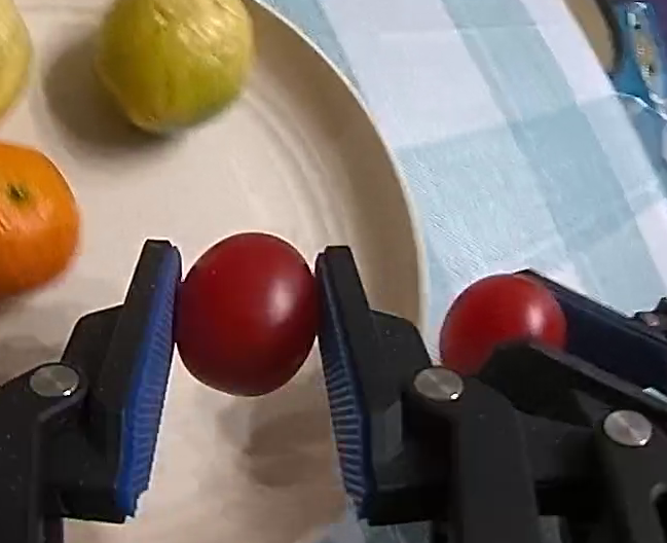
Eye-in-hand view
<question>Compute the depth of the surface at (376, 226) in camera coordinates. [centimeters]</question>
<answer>Estimated at 23.2 cm.</answer>
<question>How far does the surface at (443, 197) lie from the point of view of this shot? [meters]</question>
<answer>The surface at (443, 197) sits about 0.282 m away.</answer>
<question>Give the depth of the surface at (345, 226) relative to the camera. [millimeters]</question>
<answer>It's 236 mm away.</answer>
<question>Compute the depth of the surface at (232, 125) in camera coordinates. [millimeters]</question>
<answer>Close to 228 mm.</answer>
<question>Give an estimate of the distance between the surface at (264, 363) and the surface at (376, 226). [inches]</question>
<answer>The distance is about 4.8 in.</answer>
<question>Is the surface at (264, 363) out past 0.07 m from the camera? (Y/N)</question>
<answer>Y</answer>
